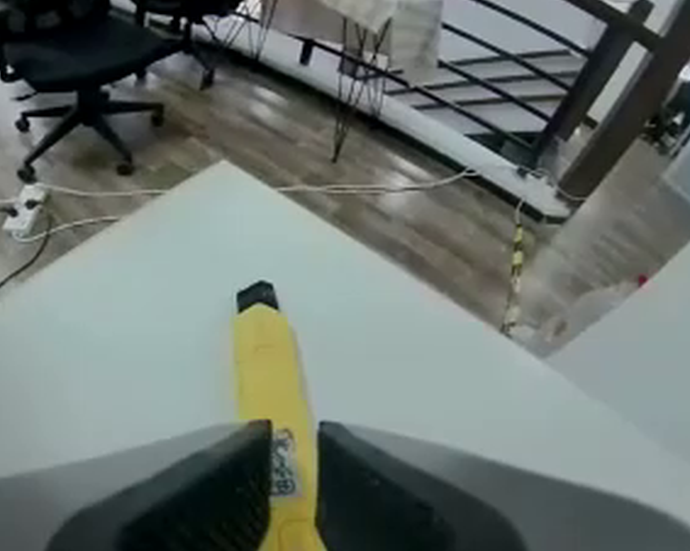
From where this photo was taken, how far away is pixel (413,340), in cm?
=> 21.1 centimetres
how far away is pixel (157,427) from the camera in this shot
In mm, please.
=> 141 millimetres
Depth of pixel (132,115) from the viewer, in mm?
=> 1469 millimetres
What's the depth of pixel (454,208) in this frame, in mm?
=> 1713 millimetres
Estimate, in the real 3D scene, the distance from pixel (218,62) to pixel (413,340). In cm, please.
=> 238.9 centimetres
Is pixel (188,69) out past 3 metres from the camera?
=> no
